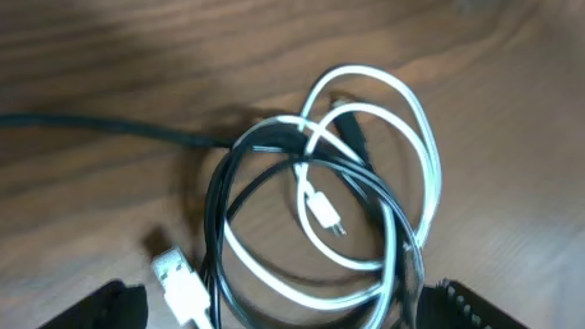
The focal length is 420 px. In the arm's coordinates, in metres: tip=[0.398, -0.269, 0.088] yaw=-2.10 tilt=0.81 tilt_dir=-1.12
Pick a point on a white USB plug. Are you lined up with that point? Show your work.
White USB plug: at (177, 276)
Going straight down, the gripper lands at: (184, 277)
Gap right in the picture ≈ -0.002 m
Gap up in the picture ≈ 0.000 m
Picture right, in the arm's axes = (cos(yaw), sin(yaw)) = (cos(-2.10), sin(-2.10)) = (-0.505, -0.863)
Picture up, in the arm's axes = (-sin(yaw), cos(yaw)) = (0.863, -0.505)
Move = gap right × picture right + gap up × picture up = -0.002 × (-0.505, -0.863) + 0.000 × (0.863, -0.505) = (0.001, 0.002) m
New position = tip + move = (0.398, -0.269) + (0.001, 0.002) = (0.399, -0.267) m
Distance to move = √(0.001² + 0.002²) = 0.002 m
Lined up (within 0.02 m)? 0.002 < 0.02, so yes
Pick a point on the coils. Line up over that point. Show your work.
Coils: at (309, 235)
Going straight down, the gripper lands at: (184, 277)
Gap right in the picture ≈ 0.067 m
Gap up in the picture ≈ 0.017 m
Picture right, in the arm's axes = (cos(yaw), sin(yaw)) = (cos(-2.10), sin(-2.10)) = (-0.505, -0.863)
Picture up, in the arm's axes = (-sin(yaw), cos(yaw)) = (0.863, -0.505)
Move = gap right × picture right + gap up × picture up = 0.067 × (-0.505, -0.863) + 0.017 × (0.863, -0.505) = (-0.019, -0.066) m
New position = tip + move = (0.398, -0.269) + (-0.019, -0.066) = (0.379, -0.335) m
Distance to move = √((-0.019)² + (-0.066)²) = 0.069 m
Lined up before the move (within 0.02 m)? 0.069 ≥ 0.02, so no
